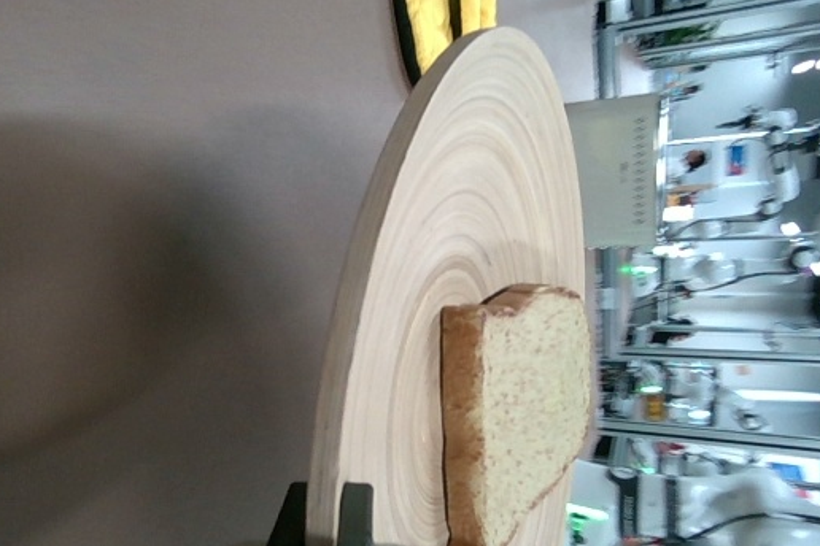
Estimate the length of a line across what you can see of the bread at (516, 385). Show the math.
Real size ~ 11.6 cm
Opposite edges: (515, 286), (519, 524)
Size in the image = sqrt((519 - 515)**2 + (524 - 286)**2) = 238 px
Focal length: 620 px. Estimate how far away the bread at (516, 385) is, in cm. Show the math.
Distance = focal length * real size / size in the image = 620 * 11.6 / 238 = 30.2 cm
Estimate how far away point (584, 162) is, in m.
1.020
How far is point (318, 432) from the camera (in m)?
0.135
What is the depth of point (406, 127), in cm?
16.0
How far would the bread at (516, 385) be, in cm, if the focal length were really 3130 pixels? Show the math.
Distance = focal length * real size / size in the image = 3130 * 11.6 / 238 = 152.6 cm
